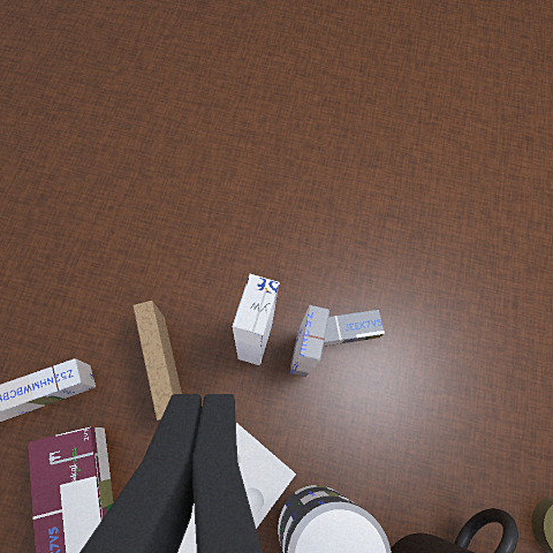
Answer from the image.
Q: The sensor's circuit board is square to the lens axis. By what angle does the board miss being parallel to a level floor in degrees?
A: 19°
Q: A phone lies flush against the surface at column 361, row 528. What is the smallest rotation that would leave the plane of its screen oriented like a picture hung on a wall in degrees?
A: 90°
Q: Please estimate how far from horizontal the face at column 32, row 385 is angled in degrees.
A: 0°
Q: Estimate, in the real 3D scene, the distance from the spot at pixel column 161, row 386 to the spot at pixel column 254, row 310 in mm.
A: 117mm
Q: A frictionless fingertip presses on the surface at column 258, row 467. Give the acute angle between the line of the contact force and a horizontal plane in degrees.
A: 90°
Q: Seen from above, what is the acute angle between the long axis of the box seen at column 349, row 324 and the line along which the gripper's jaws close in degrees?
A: 9°
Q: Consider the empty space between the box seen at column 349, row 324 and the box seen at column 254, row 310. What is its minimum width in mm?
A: 43mm
